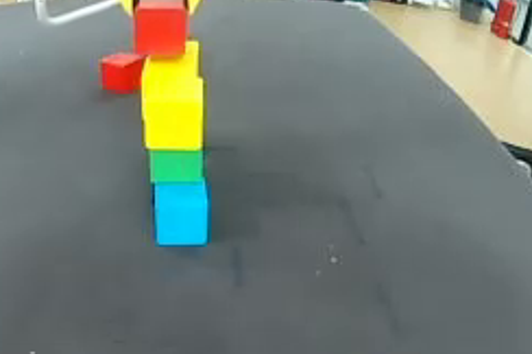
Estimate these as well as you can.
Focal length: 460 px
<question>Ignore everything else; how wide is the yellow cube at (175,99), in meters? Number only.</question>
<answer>0.031</answer>
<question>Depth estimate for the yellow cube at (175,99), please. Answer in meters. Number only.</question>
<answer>0.229</answer>
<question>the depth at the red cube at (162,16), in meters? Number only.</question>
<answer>0.245</answer>
